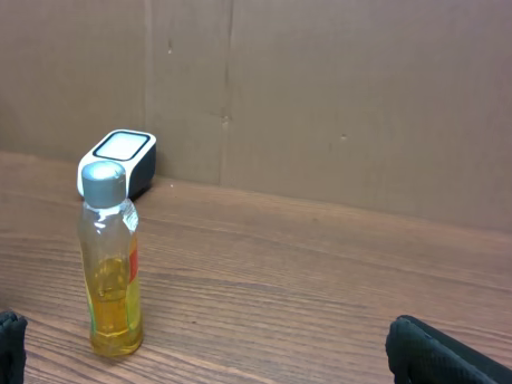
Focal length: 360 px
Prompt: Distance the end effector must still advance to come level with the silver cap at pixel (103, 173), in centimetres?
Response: 16.6 centimeters

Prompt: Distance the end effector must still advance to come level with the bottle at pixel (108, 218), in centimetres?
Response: 16.1 centimeters

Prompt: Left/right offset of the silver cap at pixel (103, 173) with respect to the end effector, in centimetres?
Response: 8.0 centimeters to the left

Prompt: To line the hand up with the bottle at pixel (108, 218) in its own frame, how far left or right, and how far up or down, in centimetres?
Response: 7.8 centimeters to the left; 5.1 centimeters down

